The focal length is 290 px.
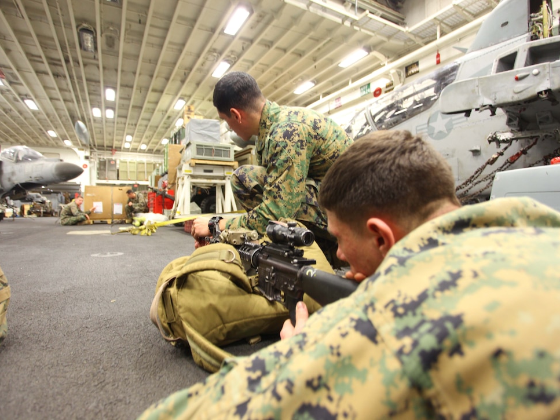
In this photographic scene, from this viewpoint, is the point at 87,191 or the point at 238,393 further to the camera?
the point at 87,191

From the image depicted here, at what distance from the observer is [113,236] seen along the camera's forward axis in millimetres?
5158

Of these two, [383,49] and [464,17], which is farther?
[383,49]

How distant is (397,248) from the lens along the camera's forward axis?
0.43m

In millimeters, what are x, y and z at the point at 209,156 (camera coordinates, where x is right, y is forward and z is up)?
(-1261, 5167, 947)

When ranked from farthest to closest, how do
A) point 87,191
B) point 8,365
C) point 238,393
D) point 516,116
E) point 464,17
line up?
point 87,191 → point 464,17 → point 516,116 → point 8,365 → point 238,393

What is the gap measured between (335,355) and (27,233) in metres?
6.87

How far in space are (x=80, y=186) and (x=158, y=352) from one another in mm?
18608

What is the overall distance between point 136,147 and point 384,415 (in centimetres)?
2080

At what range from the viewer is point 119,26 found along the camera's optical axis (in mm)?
6253

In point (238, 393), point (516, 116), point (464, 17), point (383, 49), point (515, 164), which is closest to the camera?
point (238, 393)

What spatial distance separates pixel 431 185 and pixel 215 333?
3.00 ft

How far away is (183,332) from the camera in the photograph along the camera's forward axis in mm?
1089

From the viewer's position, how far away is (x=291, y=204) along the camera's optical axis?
5.06 feet

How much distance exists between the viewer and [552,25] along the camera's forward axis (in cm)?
218

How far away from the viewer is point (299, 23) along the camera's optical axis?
5968 mm

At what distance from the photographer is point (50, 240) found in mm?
4382

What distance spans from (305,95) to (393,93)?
686 cm

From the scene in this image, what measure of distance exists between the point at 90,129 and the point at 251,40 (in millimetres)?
11426

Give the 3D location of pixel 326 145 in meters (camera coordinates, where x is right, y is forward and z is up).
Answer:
(0.28, 1.77, 0.39)

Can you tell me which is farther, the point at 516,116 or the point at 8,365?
the point at 516,116

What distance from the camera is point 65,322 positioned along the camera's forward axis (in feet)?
4.52

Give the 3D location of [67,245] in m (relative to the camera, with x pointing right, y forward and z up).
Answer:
(-2.89, 3.92, -0.48)
